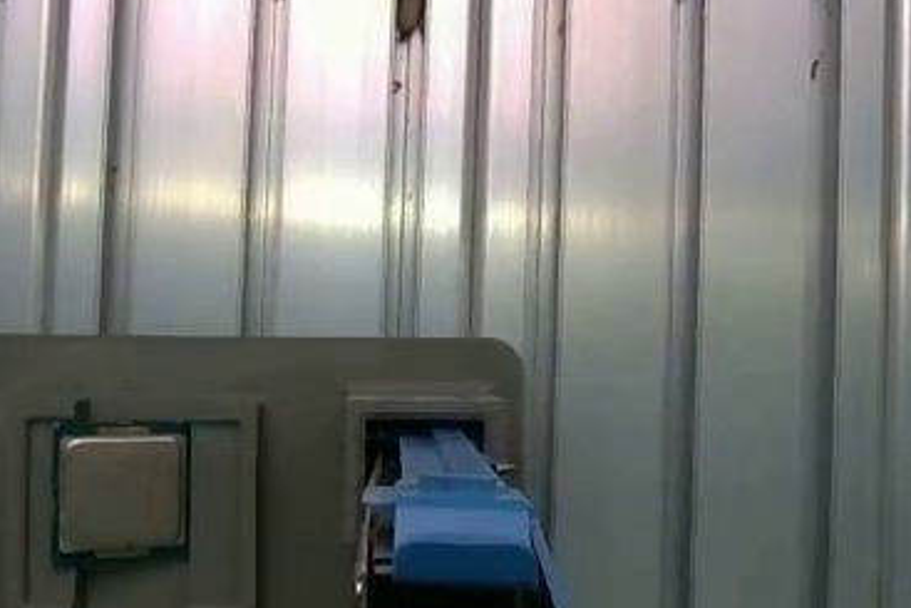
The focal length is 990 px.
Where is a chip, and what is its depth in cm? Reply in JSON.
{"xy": [122, 495], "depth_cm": 25.7}
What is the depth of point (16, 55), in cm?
27.9
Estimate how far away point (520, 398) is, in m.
0.271
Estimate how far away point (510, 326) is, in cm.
27.9
